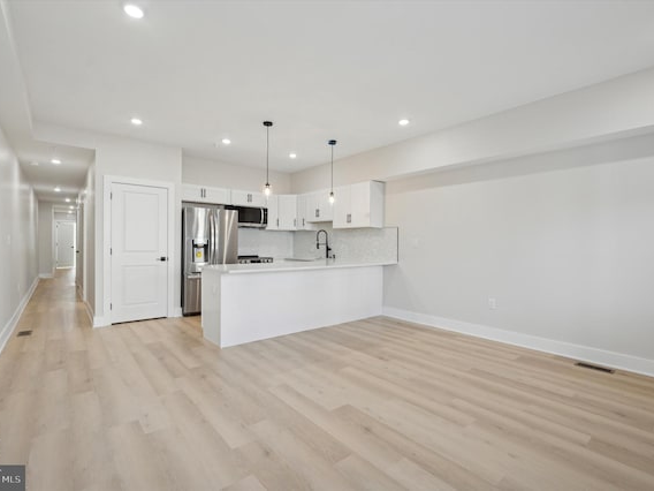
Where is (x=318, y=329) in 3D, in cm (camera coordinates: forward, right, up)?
(453, -13, -113)

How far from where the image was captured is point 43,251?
10560mm

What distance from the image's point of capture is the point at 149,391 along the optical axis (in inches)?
101

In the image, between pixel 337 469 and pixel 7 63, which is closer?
pixel 337 469

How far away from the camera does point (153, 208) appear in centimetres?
490

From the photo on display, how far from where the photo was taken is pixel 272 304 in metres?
4.09

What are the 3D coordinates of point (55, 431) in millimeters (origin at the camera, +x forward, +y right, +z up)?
(1979, -1661, -1137)

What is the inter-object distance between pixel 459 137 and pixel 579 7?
2.06 m

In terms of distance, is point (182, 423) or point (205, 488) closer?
point (205, 488)

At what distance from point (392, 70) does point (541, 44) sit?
3.69ft

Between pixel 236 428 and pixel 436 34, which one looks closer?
pixel 236 428

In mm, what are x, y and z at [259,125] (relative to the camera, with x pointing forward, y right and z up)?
(4261, -873, 1547)

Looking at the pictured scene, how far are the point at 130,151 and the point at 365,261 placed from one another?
3897mm

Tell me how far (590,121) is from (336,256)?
4115 mm

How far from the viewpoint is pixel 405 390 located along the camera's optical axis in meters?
2.71

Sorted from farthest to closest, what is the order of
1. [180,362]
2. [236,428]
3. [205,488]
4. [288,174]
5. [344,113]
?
[288,174] > [344,113] > [180,362] > [236,428] > [205,488]

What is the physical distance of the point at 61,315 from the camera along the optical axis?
5.15m

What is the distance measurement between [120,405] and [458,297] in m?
3.99

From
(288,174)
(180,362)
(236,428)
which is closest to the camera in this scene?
(236,428)

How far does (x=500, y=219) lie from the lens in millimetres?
4217

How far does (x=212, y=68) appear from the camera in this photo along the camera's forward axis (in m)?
2.89

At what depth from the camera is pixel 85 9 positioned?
213 centimetres

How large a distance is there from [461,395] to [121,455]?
2.32 m
